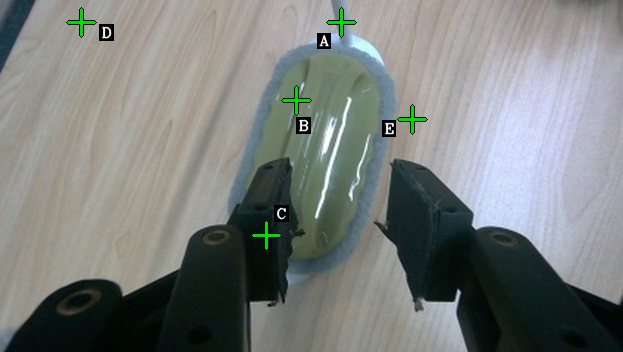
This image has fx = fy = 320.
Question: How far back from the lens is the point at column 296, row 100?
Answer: 17.9 cm.

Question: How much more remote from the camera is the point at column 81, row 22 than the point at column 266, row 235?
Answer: 20.8 cm.

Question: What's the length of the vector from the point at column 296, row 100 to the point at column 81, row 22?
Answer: 24.6 cm.

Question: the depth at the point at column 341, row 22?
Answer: 18.3 cm.

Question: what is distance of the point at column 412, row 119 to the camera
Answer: 21.8 cm.

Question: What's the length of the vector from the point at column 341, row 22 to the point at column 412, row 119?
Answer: 8.0 cm.

